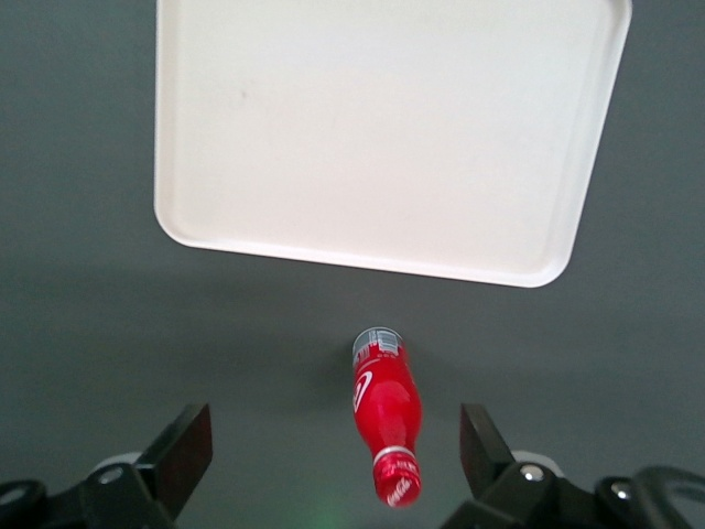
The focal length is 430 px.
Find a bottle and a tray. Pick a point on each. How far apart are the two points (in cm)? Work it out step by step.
Bottle: at (386, 401), depth ~ 30.9 cm
Tray: at (410, 137), depth ~ 37.2 cm
Gap across the image ~ 21.3 cm
Depth gap = 37.2 - 30.9 = 6.3 cm
Distance = sqrt(gap across the image**2 + depth gap**2) = sqrt(21.3**2 + 6.3**2) = 22.2 cm
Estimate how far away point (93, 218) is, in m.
0.38
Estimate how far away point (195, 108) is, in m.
0.36
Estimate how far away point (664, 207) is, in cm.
39.5
